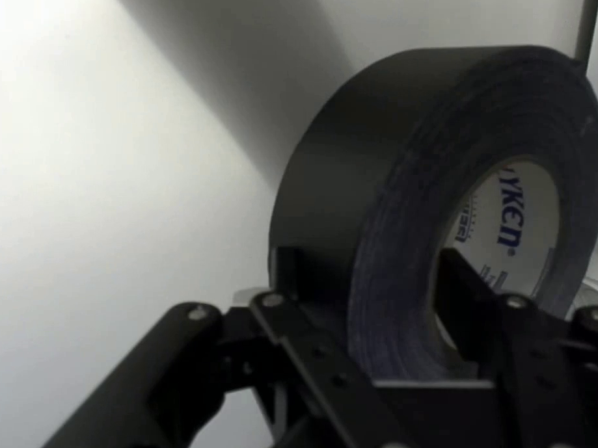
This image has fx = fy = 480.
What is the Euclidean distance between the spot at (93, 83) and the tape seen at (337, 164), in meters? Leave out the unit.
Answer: 0.098
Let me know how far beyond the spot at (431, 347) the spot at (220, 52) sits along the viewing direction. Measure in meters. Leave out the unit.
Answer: 0.034
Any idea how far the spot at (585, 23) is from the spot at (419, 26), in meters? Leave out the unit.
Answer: 0.167
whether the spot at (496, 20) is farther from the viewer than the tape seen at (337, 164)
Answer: Yes
